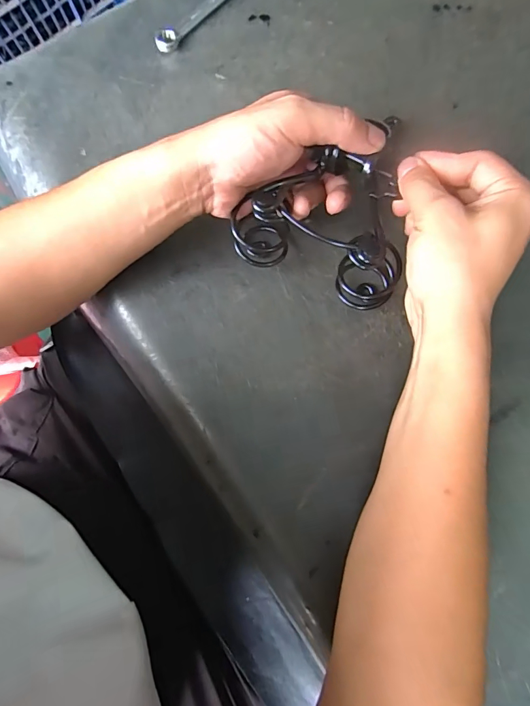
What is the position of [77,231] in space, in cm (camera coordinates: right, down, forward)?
(-12.9, -8.3, 28.3)

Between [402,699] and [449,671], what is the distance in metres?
0.027

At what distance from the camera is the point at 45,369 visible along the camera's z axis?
1.367 feet

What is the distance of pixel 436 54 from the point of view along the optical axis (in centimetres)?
36.8

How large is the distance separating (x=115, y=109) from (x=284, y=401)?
30.9cm

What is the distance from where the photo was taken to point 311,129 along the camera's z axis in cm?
24.6

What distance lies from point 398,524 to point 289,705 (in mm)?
237

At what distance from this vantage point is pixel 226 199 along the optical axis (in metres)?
0.282

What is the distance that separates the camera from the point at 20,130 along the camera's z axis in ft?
1.212

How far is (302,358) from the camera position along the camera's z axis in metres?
0.312

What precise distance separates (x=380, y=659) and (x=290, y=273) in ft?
0.865

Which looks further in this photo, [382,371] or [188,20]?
[188,20]

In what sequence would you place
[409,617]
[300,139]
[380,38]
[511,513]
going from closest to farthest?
1. [409,617]
2. [300,139]
3. [511,513]
4. [380,38]

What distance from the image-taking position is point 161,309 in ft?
1.083

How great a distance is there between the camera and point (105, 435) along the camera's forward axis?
1.299 feet

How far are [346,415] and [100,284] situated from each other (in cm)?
21.8

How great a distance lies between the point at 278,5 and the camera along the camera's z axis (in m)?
0.388

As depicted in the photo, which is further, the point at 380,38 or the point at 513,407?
the point at 380,38

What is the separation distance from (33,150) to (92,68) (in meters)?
0.098

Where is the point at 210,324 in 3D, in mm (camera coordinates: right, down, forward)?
(-43, -22, 320)

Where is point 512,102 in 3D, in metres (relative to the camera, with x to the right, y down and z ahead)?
(0.224, -0.226, 0.351)

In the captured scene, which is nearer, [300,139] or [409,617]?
[409,617]

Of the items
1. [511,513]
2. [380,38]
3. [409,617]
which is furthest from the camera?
[380,38]
